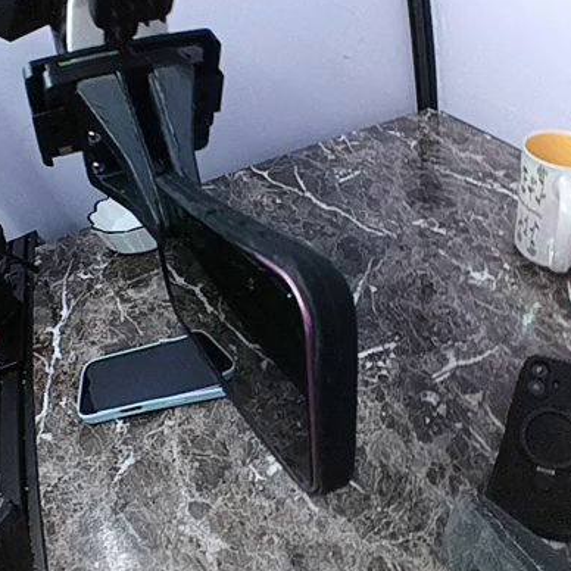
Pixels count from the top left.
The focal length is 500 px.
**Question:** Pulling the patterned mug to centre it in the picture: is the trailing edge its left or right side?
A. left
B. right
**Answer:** B. right

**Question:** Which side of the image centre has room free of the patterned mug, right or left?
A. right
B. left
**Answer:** B. left

